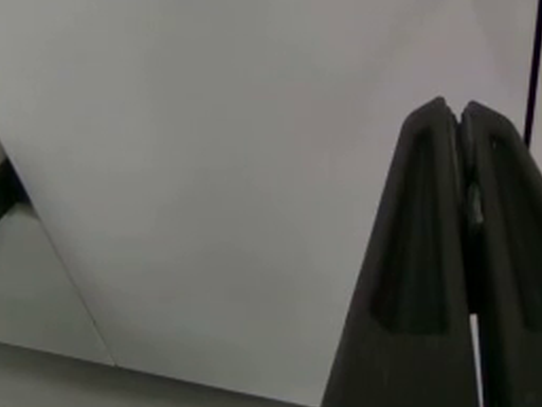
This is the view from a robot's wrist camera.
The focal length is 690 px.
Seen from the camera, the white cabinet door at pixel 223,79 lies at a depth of forty-five centimetres.
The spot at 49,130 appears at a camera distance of fifty-five centimetres.
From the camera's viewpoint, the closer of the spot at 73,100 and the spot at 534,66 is the spot at 534,66.
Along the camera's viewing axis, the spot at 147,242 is sixty-one centimetres out.
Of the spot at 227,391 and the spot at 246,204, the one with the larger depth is the spot at 227,391.
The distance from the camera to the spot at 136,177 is fifty-five centimetres.
